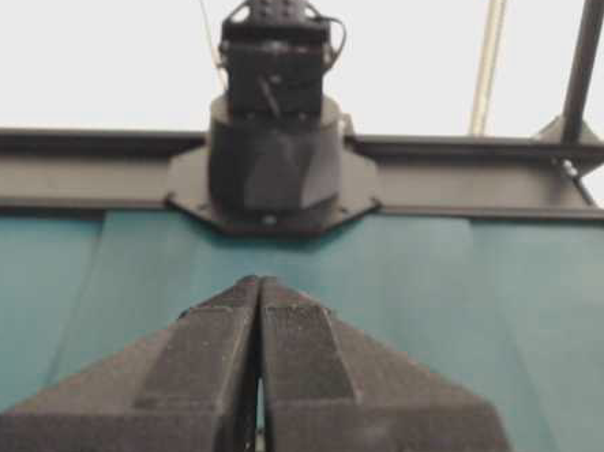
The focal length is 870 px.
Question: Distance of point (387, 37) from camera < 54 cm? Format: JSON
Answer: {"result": false}

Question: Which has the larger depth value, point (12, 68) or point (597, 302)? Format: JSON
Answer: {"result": "point (12, 68)"}

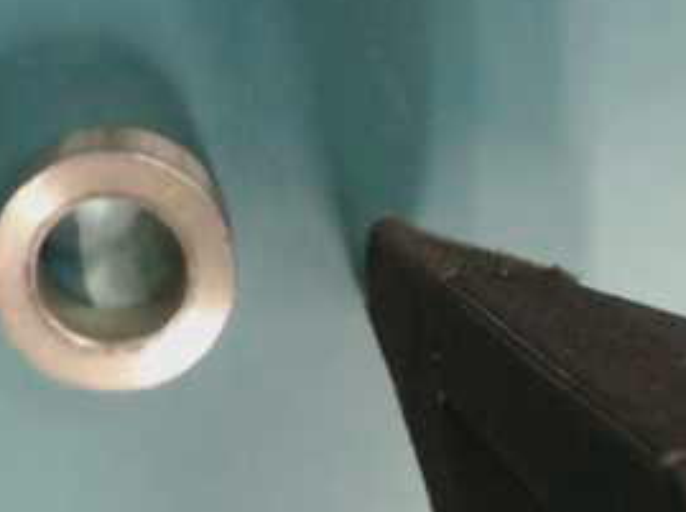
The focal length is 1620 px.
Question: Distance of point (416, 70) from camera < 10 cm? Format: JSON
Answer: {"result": false}

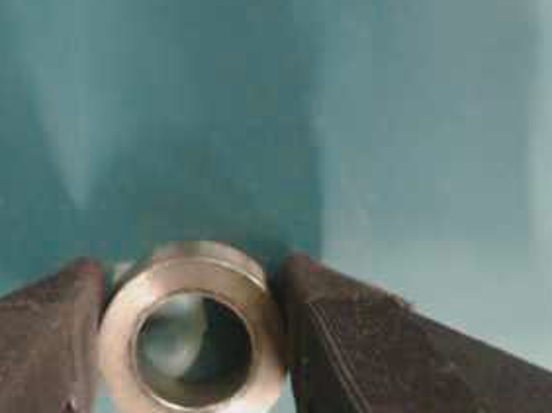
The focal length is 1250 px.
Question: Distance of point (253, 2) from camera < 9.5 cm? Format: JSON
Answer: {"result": false}

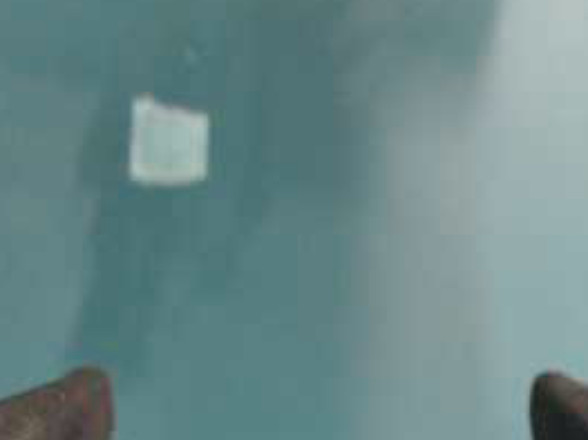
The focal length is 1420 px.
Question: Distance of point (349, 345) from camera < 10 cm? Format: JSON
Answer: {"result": false}

